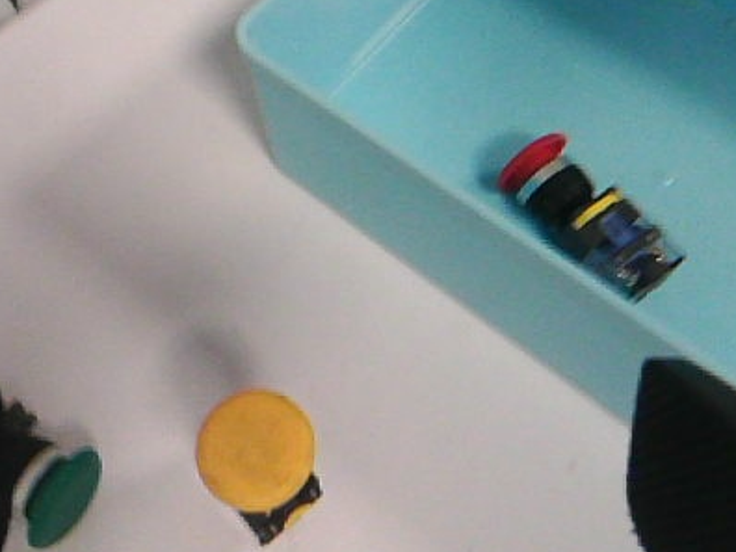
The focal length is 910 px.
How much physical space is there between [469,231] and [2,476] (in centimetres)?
25.3

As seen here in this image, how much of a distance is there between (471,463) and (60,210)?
0.216 metres

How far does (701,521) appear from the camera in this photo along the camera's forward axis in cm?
9.5

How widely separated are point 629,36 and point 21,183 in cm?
31.4

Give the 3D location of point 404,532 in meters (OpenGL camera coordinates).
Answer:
(0.014, -0.100, -0.373)

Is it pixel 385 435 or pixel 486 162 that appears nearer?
pixel 385 435

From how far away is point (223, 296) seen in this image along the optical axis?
1.339ft

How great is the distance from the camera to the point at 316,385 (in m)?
0.394

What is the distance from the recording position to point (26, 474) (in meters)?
0.336

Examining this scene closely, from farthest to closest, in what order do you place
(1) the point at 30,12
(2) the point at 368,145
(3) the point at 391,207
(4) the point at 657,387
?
(1) the point at 30,12, (3) the point at 391,207, (2) the point at 368,145, (4) the point at 657,387

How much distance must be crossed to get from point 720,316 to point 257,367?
0.668ft

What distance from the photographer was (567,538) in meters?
0.375

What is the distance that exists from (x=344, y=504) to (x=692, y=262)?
189 millimetres

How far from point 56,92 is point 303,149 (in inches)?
5.74

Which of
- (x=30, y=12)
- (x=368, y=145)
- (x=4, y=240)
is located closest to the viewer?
(x=368, y=145)

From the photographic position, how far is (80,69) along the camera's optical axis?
45.0 centimetres

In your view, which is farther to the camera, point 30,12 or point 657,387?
point 30,12

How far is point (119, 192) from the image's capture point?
0.425 metres

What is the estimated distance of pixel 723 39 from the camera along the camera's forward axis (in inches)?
18.60

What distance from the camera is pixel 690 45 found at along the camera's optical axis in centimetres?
46.9

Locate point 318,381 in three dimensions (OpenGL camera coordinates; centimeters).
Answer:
(-2.1, -4.5, -39.4)

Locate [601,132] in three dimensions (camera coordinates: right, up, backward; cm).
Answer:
(11.4, 7.0, -44.5)

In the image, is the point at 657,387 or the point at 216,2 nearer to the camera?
the point at 657,387
